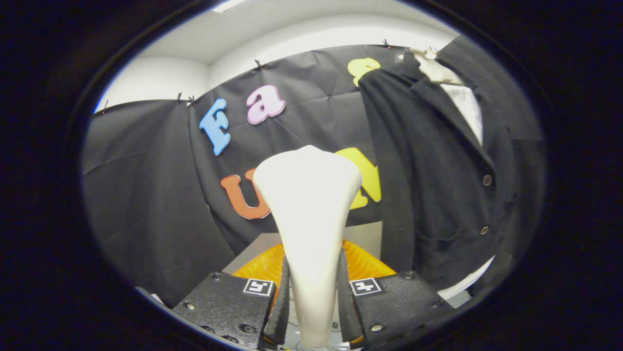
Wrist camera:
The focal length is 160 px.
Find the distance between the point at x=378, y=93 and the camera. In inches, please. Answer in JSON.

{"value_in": 8.7}

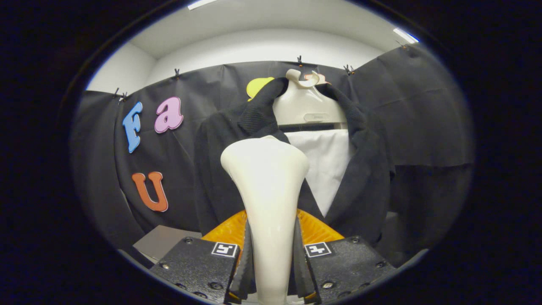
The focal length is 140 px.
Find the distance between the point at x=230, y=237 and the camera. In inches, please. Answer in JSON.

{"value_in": 3.2}

